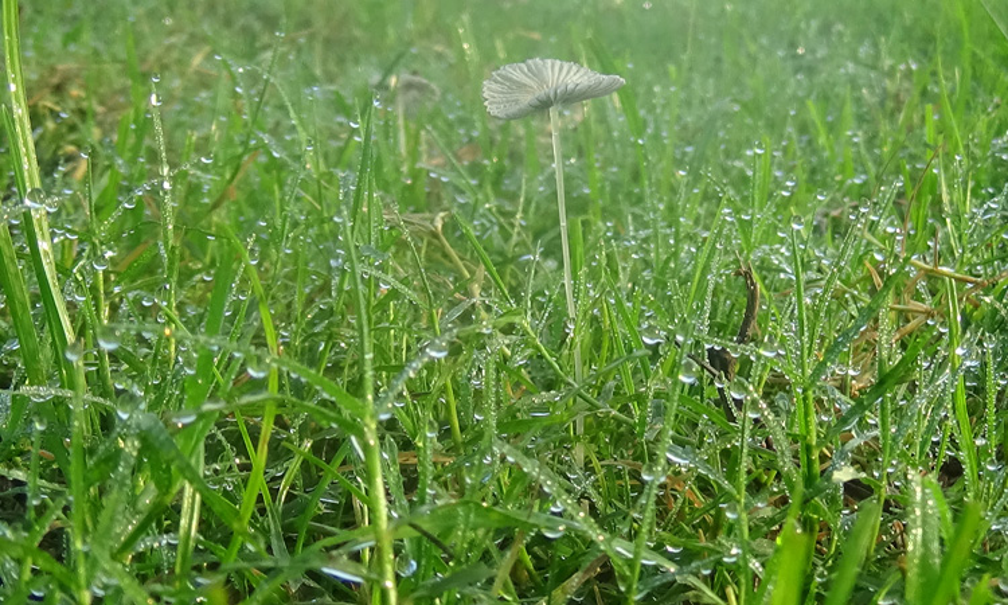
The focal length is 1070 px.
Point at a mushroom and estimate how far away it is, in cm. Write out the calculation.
Pixel: (551, 96)
Edge pixels: (539, 59), (579, 463)
Apparent size = sqrt((579 - 539)^2 + (463 - 59)^2) = 406 px
Real size: about 6.6 cm
Depth = focal length * real size / apparent size = 1070 * 6.6 / 406 = 17.4 cm
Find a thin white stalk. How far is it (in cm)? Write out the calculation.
Pixel: (566, 269)
Edge pixels: (555, 105), (582, 465)
Apparent size = sqrt((582 - 555)^2 + (465 - 105)^2) = 361 px
Real size: about 5.8 cm
Depth = focal length * real size / apparent size = 1070 * 5.8 / 361 = 17.2 cm
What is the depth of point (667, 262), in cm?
21.6
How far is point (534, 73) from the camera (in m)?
0.176
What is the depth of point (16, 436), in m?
0.156
